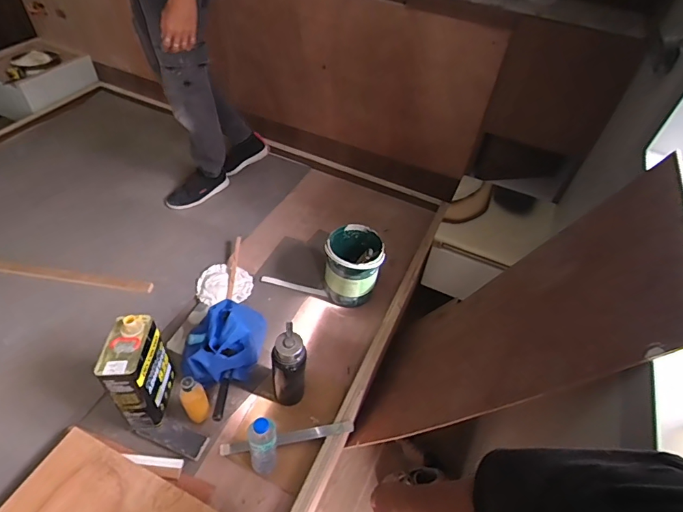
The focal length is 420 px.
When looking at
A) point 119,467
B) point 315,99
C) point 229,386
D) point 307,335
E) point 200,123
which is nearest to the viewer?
point 119,467

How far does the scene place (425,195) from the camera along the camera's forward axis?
160.7 centimetres

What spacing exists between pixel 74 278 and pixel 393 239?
112.0 centimetres

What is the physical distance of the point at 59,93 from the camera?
193.9cm

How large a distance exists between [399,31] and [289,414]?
1.192m

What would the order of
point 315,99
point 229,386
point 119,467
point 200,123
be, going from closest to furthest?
point 119,467 < point 229,386 < point 200,123 < point 315,99

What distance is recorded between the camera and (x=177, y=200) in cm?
173.2

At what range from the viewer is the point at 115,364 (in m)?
0.913

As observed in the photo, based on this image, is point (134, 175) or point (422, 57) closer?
point (422, 57)

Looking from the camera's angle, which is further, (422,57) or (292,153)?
(292,153)

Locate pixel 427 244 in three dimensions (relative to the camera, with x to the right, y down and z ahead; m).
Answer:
(0.290, -0.040, 1.408)

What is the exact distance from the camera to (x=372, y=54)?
1408mm

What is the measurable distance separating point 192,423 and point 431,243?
0.870 meters

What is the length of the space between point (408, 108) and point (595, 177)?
631 mm

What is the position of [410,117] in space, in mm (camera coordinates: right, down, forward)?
(245, -490, 1484)

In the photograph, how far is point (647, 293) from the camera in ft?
1.910

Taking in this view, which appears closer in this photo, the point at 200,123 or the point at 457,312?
the point at 457,312

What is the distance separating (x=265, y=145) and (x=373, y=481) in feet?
4.132

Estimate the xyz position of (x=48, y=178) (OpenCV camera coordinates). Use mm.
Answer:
(-1136, -300, 1635)

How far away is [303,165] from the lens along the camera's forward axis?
166.9 cm

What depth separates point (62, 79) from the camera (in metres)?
1.924

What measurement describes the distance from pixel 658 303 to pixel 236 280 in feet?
3.515

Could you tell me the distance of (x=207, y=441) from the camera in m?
1.060
